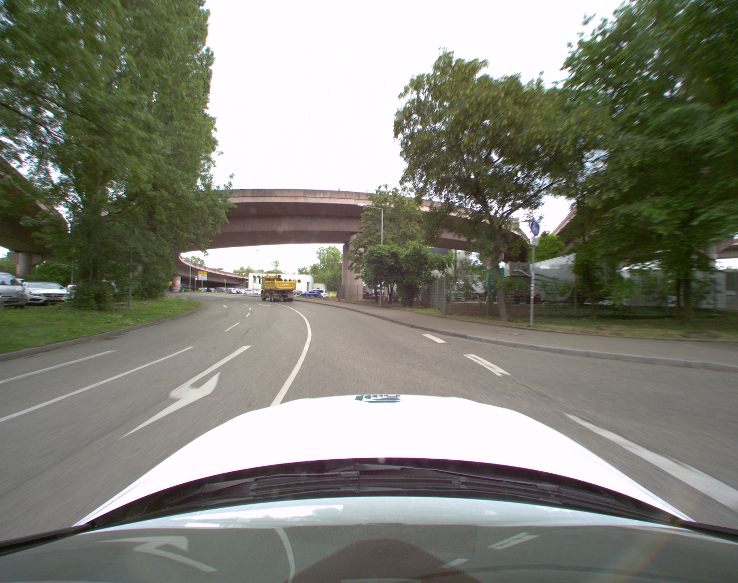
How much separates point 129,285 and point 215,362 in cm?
1279

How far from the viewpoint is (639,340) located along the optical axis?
748cm

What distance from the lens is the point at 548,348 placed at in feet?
22.1

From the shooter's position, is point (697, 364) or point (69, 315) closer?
point (697, 364)

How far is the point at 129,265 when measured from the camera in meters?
14.6

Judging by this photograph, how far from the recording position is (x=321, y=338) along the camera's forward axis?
9.03 m

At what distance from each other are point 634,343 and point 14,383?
13.1 metres

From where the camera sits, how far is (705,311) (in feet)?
53.7

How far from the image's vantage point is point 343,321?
44.9ft

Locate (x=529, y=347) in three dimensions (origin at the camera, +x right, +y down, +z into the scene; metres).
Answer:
(3.96, 1.45, 7.03)

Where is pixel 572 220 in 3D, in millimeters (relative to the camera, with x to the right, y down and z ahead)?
(8775, -3038, 12216)

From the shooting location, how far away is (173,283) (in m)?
23.1

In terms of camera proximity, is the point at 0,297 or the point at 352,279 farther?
the point at 352,279

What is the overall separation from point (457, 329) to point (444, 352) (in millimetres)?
3157

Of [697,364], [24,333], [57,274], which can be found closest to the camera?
[697,364]

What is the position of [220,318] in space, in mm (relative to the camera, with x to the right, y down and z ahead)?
(-8985, 1648, 16157)

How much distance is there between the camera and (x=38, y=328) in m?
9.46

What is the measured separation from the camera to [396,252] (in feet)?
68.1

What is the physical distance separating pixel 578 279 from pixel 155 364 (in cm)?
2130

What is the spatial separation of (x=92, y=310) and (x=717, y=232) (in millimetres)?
24371

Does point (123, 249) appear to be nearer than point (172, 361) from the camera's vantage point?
No

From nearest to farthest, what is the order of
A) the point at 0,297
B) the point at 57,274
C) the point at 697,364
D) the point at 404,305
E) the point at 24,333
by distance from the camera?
the point at 697,364
the point at 24,333
the point at 0,297
the point at 404,305
the point at 57,274

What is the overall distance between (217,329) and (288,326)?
2808 mm
